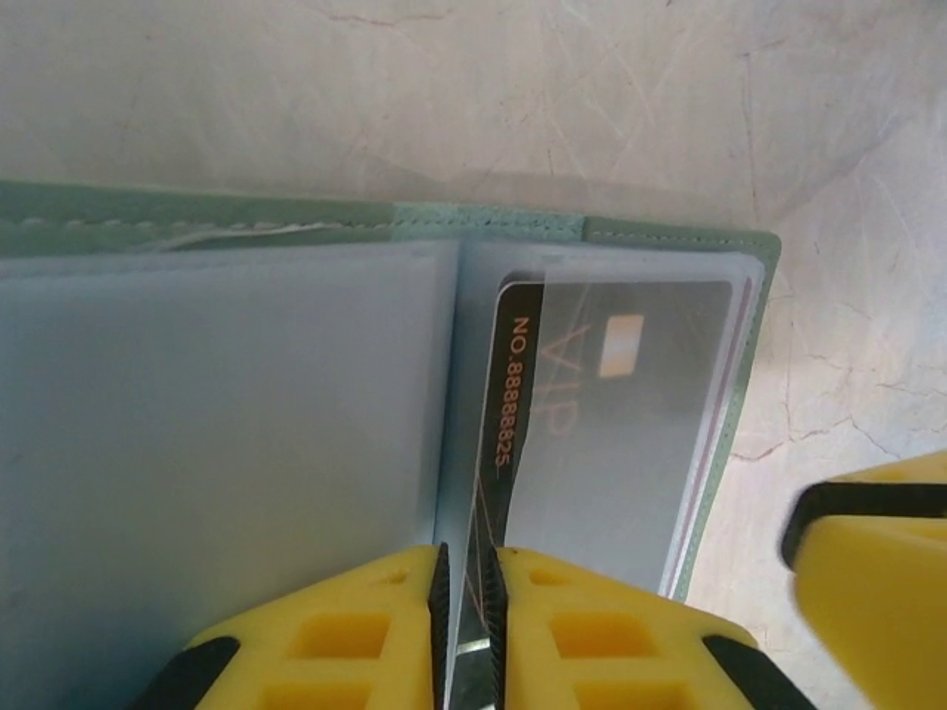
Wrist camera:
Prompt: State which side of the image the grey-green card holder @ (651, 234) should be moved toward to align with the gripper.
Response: left

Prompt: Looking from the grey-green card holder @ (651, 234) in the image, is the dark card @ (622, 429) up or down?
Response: down

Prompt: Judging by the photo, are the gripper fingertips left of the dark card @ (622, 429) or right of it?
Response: left

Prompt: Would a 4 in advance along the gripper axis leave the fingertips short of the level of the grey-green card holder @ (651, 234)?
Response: No

